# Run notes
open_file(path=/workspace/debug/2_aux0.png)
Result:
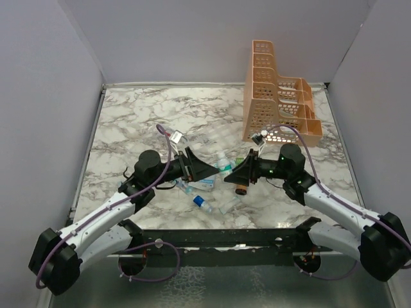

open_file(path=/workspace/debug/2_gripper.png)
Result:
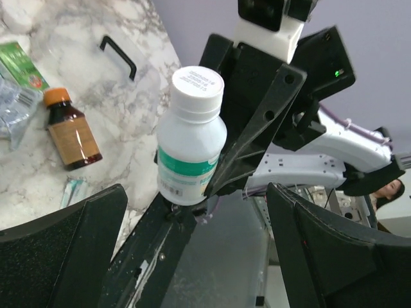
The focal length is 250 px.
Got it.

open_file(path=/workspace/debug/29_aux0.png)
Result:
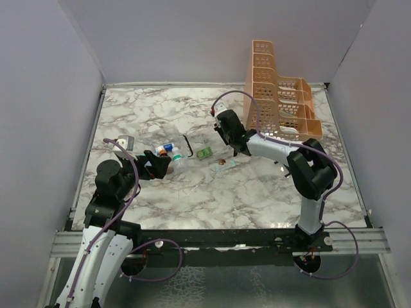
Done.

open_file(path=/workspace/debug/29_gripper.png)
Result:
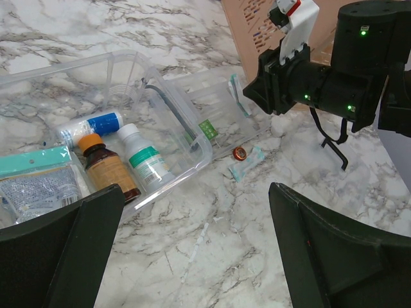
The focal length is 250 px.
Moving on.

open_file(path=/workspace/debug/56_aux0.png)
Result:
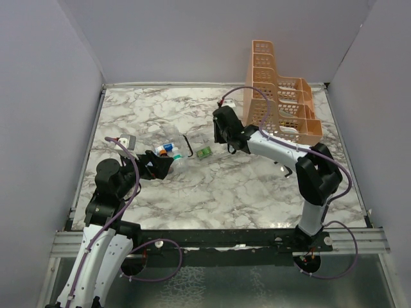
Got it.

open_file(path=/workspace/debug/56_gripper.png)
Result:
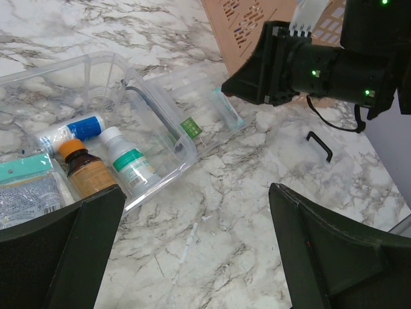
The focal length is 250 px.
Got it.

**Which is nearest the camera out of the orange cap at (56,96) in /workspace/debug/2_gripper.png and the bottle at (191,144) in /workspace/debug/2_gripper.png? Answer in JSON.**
{"estimate": "bottle"}

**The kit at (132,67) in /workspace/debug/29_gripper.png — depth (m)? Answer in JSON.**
{"estimate_m": 0.432}

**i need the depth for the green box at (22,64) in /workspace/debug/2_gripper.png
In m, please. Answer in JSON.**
{"estimate_m": 0.280}

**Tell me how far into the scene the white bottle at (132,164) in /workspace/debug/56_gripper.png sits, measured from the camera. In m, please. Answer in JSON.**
{"estimate_m": 0.323}

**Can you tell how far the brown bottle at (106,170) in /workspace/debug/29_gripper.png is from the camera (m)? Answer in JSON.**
{"estimate_m": 0.300}

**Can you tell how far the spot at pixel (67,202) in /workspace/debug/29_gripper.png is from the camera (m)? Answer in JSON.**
{"estimate_m": 0.268}

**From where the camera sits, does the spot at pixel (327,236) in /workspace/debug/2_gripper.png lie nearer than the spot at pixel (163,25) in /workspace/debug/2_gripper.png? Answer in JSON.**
{"estimate": true}

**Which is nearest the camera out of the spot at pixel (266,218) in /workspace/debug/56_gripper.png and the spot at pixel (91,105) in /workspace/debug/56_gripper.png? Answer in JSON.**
{"estimate": "spot at pixel (91,105) in /workspace/debug/56_gripper.png"}

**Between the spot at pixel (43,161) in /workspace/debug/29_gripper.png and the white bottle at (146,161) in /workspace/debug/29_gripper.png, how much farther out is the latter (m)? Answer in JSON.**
{"estimate_m": 0.054}

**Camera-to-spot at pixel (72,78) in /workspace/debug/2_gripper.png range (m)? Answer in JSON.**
{"estimate_m": 0.361}

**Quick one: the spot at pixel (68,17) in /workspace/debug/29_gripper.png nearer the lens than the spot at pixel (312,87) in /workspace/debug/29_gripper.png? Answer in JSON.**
{"estimate": false}

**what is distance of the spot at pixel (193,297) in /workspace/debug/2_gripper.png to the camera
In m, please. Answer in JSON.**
{"estimate_m": 0.489}

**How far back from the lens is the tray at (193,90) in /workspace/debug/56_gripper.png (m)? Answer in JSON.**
{"estimate_m": 0.493}

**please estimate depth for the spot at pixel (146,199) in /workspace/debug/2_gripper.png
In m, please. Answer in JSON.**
{"estimate_m": 0.442}

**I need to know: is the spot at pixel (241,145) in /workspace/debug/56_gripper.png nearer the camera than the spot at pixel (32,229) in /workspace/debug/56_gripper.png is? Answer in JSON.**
{"estimate": false}

